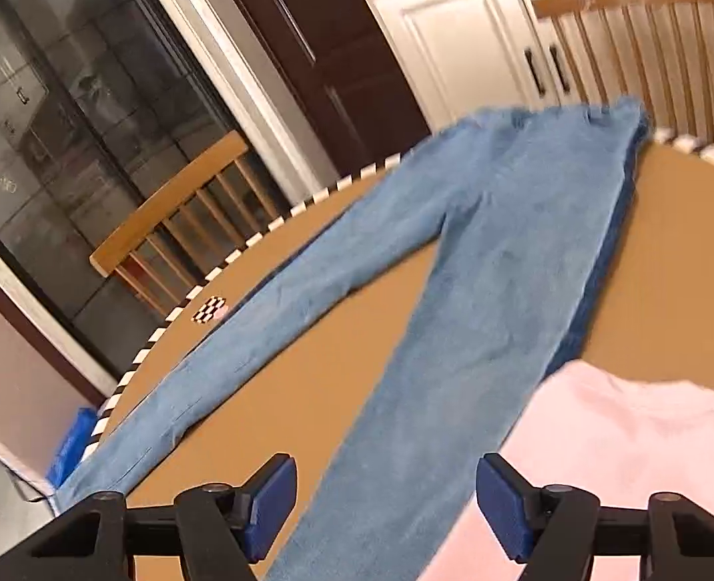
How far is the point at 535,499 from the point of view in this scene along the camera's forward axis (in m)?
0.089

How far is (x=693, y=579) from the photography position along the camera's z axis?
4.8 cm

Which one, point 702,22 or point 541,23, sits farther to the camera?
point 541,23

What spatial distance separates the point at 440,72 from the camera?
1.313m

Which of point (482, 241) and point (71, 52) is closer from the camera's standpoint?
point (482, 241)

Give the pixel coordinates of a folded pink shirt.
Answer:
[706, 448]

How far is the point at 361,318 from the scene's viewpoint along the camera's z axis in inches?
19.82

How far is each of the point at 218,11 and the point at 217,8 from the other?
0.060 feet

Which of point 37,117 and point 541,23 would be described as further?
point 37,117

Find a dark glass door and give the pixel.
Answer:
[39, 114]

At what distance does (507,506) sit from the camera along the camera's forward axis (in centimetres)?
9.6

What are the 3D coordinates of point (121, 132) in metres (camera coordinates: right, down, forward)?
(-1.078, -0.747, 2.008)

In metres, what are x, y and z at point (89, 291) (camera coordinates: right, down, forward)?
(-1.147, -0.028, 1.908)

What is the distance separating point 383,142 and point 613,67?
137.4 centimetres

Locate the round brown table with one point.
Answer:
(706, 261)

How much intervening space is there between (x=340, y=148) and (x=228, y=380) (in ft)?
6.750

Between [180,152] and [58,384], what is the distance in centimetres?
119.9

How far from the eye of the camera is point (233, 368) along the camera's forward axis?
20.77 inches

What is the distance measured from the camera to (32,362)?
4.978 feet

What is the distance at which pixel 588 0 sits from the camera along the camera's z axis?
865 mm
